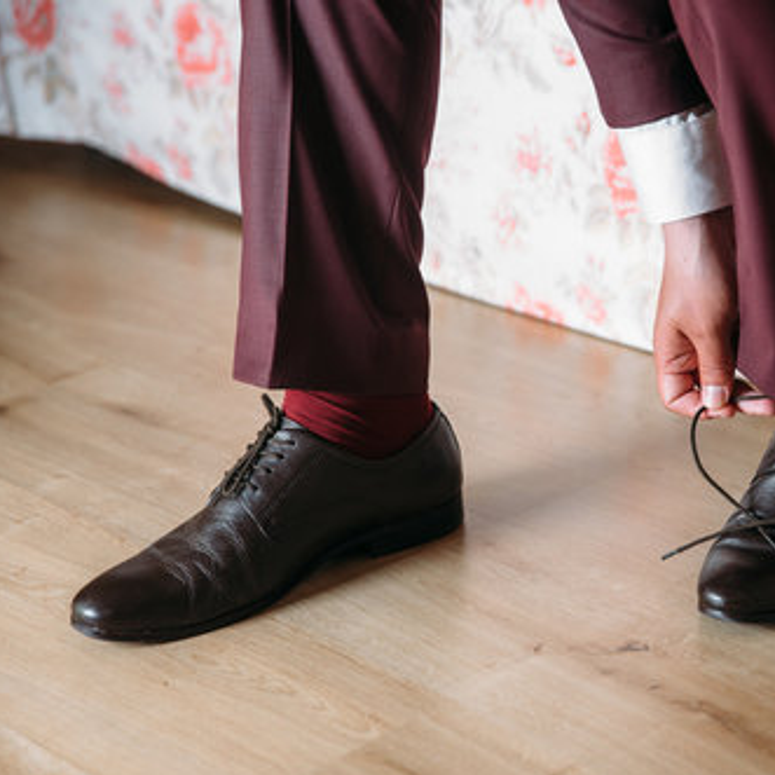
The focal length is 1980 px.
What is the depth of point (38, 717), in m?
1.18
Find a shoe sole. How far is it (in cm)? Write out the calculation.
Pixel: (345, 549)
Edges: (83, 633), (462, 511)
Apparent size = √((462 - 83)² + (633 - 511)²) = 398 px
True size ≈ 27.6 cm
Distance = focal length × true size / apparent size = 1980 × 27.6 / 398 = 137.3 cm
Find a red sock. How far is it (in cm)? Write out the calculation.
Pixel: (361, 420)
Edges: (284, 410), (427, 424)
Apparent size = √((427 - 284)² + (424 - 410)²) = 144 px
True size ≈ 9.7 cm
Distance = focal length × true size / apparent size = 1980 × 9.7 / 144 = 133.4 cm
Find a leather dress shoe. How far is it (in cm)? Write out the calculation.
Pixel: (275, 530)
Edges: (73, 623), (457, 450)
Apparent size = √((457 - 73)² + (623 - 450)²) = 421 px
True size ≈ 27.8 cm
Distance = focal length × true size / apparent size = 1980 × 27.8 / 421 = 130.7 cm
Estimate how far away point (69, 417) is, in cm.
156.0
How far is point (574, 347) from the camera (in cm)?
176.1
